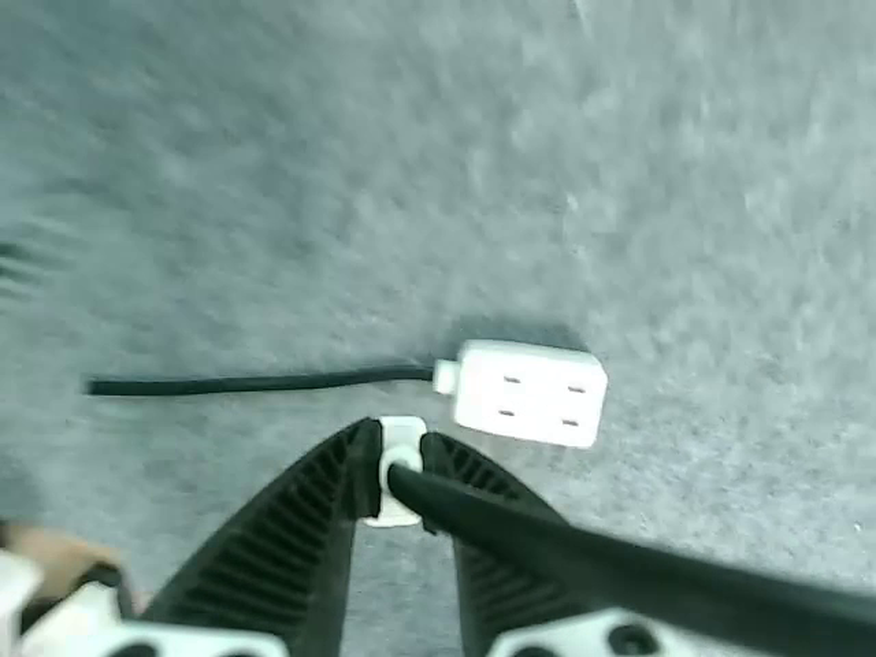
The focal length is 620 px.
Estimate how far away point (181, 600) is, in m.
0.080
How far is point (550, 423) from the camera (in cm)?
21.6
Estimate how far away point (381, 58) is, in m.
0.211
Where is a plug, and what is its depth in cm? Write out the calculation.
Location: (518, 390)
Endpoints: (434, 378), (603, 403)
Span in the image = √((603 - 434)² + (403 - 378)²) = 171 px
Real span ≈ 6.1 cm
Distance = focal length · real span / span in the image = 620 · 6.1 / 171 = 22.1 cm
